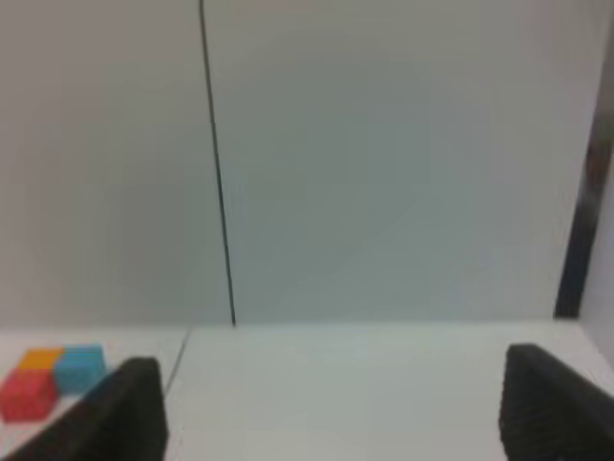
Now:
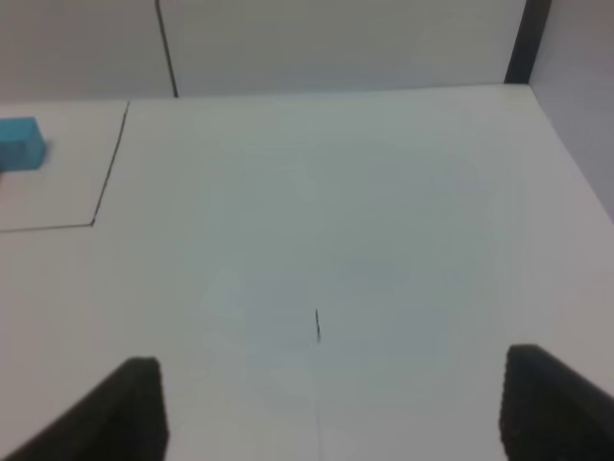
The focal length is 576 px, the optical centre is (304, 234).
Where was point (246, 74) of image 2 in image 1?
[300, 305]
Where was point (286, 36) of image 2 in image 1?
[339, 272]
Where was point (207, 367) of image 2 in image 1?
out of view
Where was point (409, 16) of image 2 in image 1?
[453, 258]
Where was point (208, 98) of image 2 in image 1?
[263, 327]
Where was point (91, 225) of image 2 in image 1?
out of view
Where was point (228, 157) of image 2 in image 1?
[281, 388]
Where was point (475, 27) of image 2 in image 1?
[518, 268]
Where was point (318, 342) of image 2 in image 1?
out of view
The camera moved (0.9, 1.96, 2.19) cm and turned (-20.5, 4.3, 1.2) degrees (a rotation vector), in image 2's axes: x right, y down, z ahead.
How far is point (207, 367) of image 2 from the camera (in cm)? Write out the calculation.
Same point in image 1: out of view, so can't triangulate
Depth ≈ 41.9 cm
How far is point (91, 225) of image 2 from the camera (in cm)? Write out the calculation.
Same point in image 1: out of view, so can't triangulate
Depth ≈ 53.7 cm
